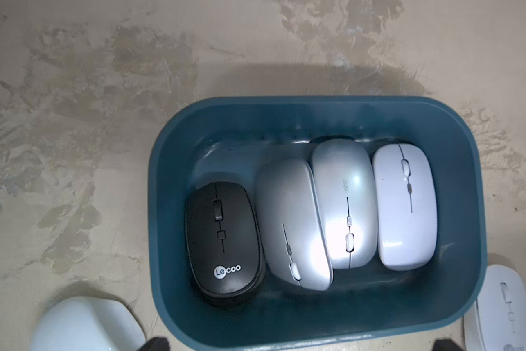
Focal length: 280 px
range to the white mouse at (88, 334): 20.2 cm.
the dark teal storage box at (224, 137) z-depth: 23.6 cm.
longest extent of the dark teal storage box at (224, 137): 24.1 cm.
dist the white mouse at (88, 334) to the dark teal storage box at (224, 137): 17.3 cm.
